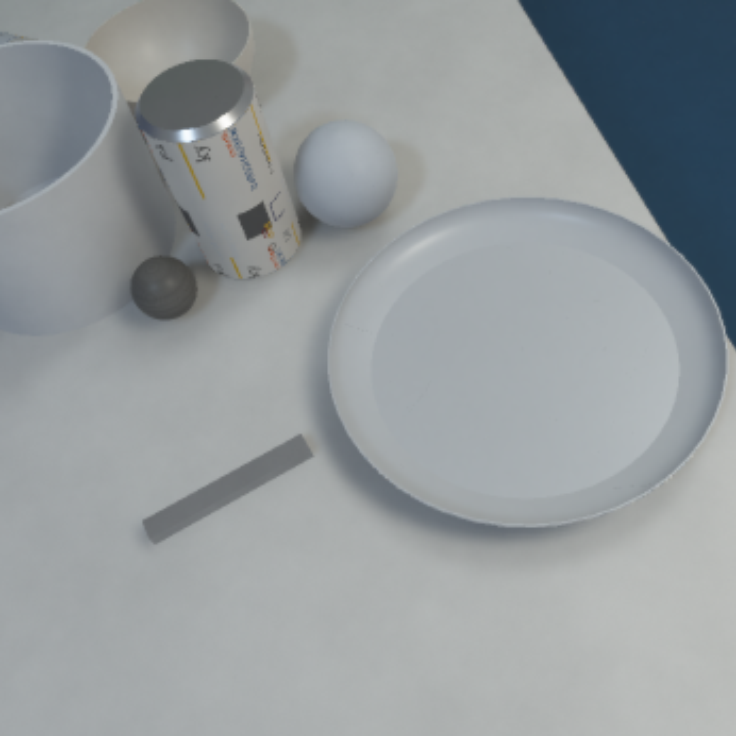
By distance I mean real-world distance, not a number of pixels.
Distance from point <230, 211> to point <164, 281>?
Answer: 2.3 inches.
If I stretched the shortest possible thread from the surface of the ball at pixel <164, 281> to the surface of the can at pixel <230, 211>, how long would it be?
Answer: 0.6 inches.
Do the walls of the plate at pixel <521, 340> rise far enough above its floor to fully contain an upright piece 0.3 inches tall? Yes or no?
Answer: Yes.
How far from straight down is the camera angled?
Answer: 34°.
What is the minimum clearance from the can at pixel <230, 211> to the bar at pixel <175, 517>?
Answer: 4.8 inches.
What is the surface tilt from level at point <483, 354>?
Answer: 0°.
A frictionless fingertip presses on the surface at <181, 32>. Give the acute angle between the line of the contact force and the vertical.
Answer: 58°.
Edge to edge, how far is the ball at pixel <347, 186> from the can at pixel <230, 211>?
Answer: 0.2 inches.
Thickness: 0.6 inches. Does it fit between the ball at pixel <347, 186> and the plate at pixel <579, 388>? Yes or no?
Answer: Yes.
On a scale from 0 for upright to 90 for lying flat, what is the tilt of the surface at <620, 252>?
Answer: 64°.
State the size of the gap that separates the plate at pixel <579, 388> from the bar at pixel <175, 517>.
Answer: 1.0 inches.
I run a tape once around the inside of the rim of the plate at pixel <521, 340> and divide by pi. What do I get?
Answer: 8.5 inches.
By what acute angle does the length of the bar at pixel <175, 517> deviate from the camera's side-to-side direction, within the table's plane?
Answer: 28°.
